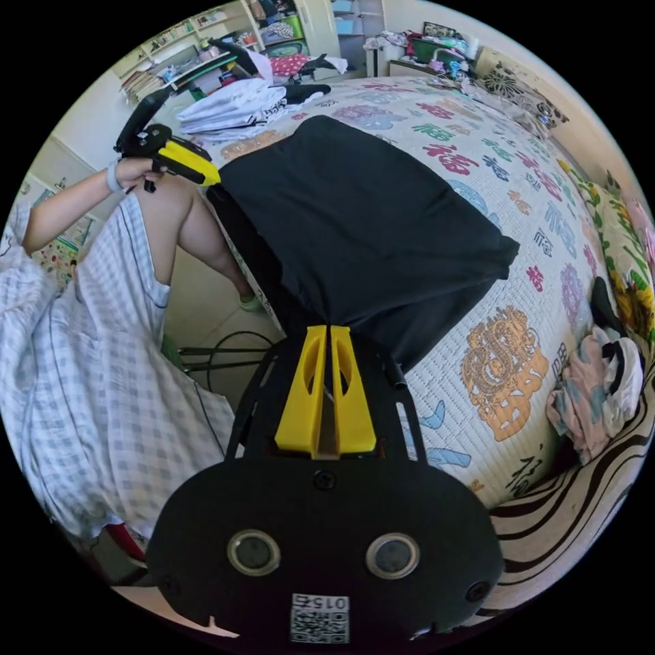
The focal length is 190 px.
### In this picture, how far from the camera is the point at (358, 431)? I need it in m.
0.062

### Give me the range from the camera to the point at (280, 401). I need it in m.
0.072

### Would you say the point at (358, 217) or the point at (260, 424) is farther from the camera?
point at (358, 217)

